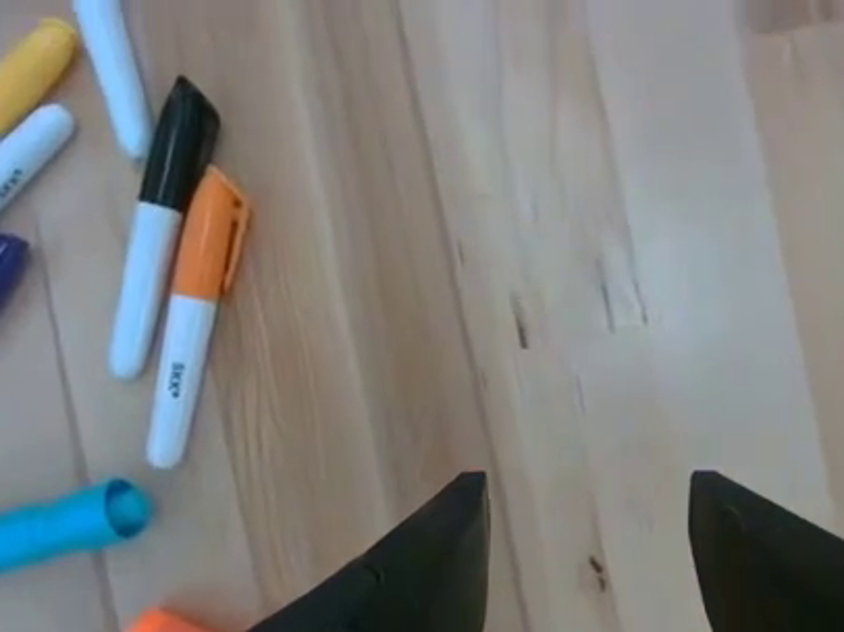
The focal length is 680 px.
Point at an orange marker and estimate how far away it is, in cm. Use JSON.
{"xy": [219, 208], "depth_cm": 19.3}
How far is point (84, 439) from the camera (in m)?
0.202
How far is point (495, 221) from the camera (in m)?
0.202
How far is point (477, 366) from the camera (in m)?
0.202
